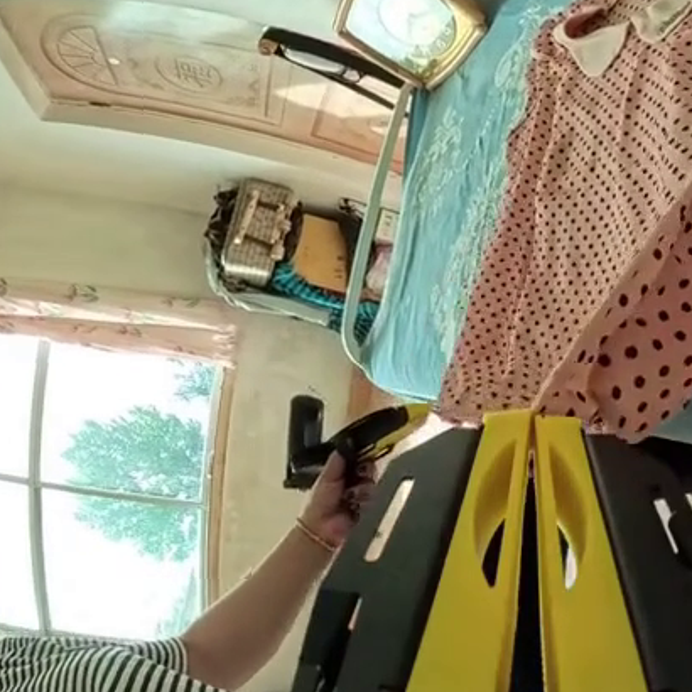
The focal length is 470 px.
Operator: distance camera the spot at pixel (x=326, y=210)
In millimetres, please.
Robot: About 3179 mm from the camera.
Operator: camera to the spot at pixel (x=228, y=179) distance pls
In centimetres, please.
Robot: 305.4 cm.
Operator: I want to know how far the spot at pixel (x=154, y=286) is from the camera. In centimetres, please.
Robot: About 374.0 cm.
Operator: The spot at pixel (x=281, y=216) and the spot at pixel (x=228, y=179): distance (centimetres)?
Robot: Estimated: 48.2 cm.
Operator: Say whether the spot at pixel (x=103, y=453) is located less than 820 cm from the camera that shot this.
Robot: yes
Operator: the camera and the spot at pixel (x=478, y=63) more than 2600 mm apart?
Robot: no
